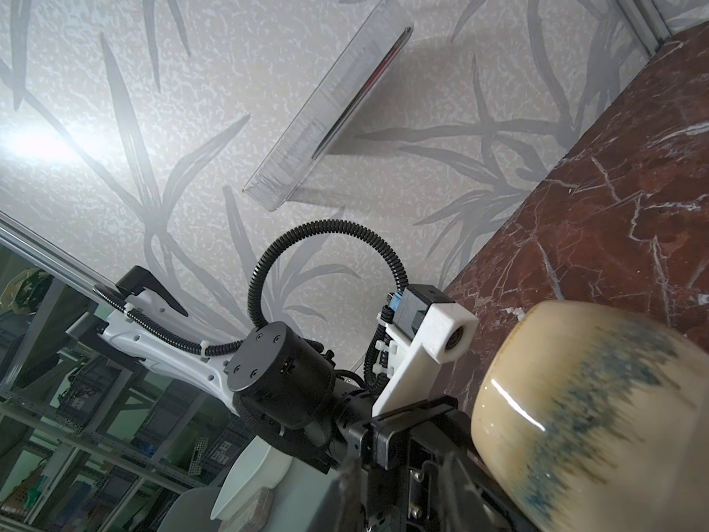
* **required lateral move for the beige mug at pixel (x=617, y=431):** Right
